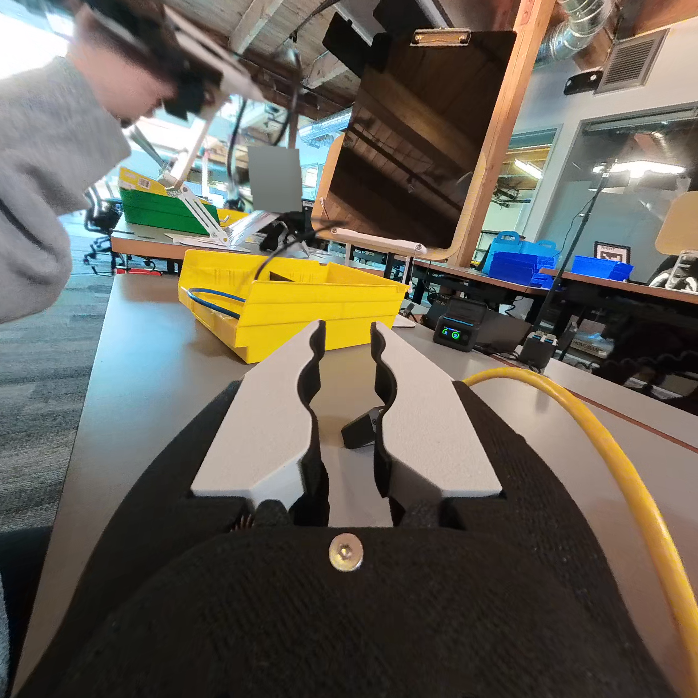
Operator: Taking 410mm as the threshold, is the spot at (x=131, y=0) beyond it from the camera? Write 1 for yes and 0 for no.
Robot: 0
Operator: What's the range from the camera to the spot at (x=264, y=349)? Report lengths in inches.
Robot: Somewhere near 13.9in.
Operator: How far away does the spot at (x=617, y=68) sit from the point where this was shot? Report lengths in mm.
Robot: Roughly 2852mm.
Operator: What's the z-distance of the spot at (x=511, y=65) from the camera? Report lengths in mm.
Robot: It's about 2455mm away.
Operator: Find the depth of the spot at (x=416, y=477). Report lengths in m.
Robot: Around 0.066m.
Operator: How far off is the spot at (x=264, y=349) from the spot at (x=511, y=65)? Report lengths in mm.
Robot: Best guess: 3496mm.
